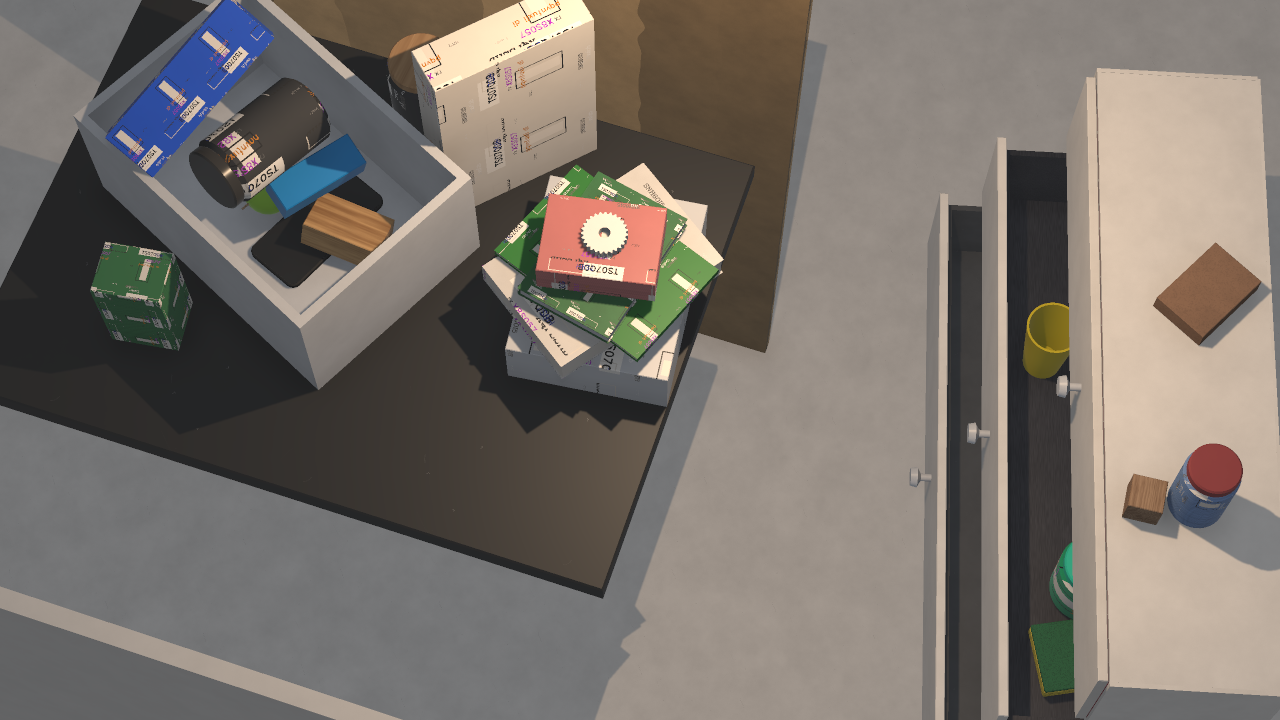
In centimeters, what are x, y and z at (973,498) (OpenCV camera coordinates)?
(46.1, 19.1, 331.5)

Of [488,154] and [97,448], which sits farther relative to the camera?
[97,448]

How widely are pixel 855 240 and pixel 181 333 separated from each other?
139.2 cm

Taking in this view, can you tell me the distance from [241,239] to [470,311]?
11.38 inches

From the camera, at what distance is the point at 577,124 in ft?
9.254

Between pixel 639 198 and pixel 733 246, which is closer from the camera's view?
pixel 639 198

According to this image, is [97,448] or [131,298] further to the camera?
[97,448]

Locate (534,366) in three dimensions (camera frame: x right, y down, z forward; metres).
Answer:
(-0.120, 0.007, 2.737)

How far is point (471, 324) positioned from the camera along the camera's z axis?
2.804 m

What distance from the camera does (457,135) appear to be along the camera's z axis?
269.9 cm

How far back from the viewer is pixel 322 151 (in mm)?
2784

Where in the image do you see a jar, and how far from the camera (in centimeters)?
(260,142), 270.5 centimeters

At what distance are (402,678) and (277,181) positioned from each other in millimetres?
1042

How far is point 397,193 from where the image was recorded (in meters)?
2.871

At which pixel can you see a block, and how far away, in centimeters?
[316, 176], 277.7 centimeters

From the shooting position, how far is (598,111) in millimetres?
3251

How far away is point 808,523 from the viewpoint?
365.8 cm

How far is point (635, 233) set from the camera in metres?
2.656

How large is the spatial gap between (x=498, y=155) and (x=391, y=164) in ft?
0.460
